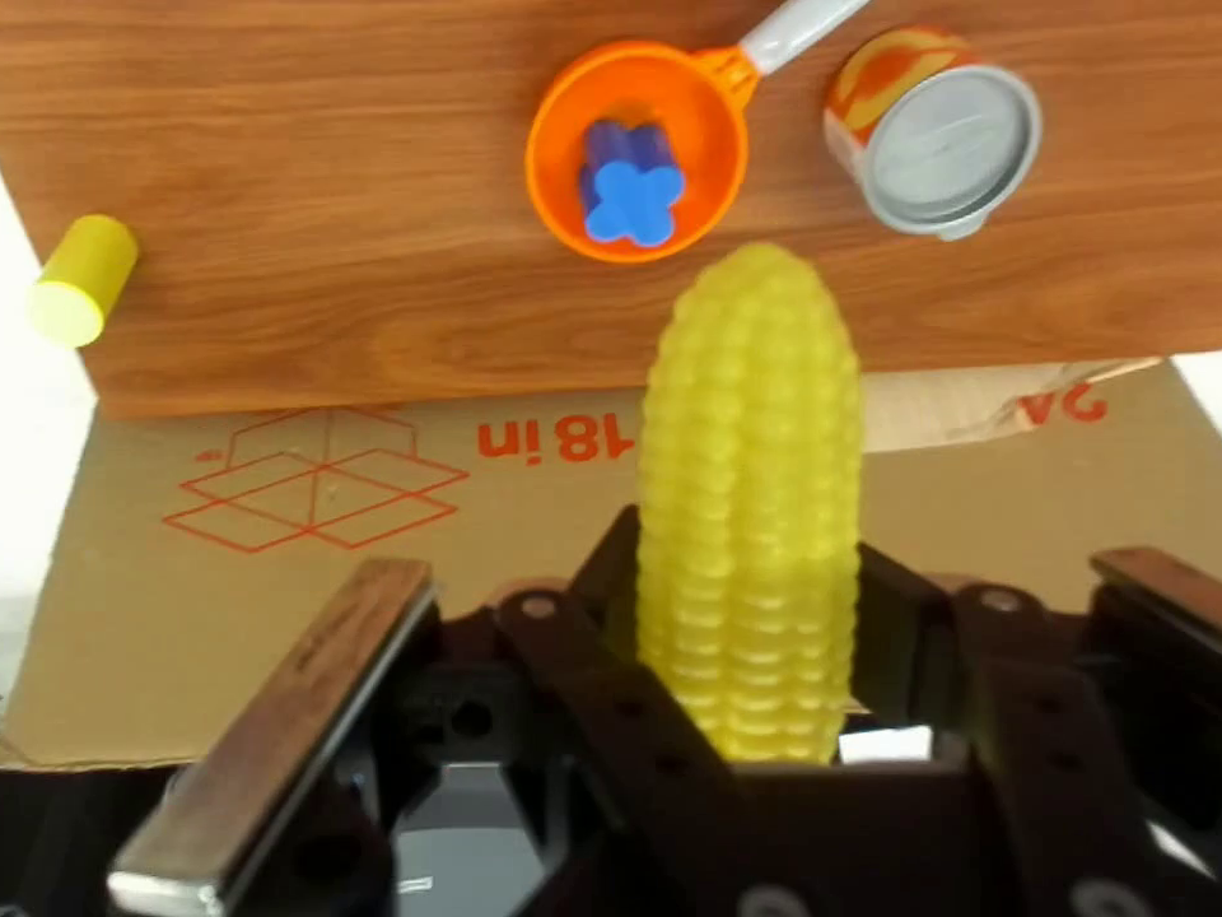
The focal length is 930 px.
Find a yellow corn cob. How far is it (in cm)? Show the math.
Pixel: (749, 450)
Opposite edges: (640, 499), (857, 505)
Size in pixels = √((857 − 640)² + (505 − 499)²) = 217 px
True size ≈ 3.2 cm
Distance from the camera = focal length × true size ÷ size in pixels = 930 × 3.2 ÷ 217 = 13.7 cm
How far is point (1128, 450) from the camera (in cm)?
44.3
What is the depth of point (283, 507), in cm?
43.7
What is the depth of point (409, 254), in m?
0.420
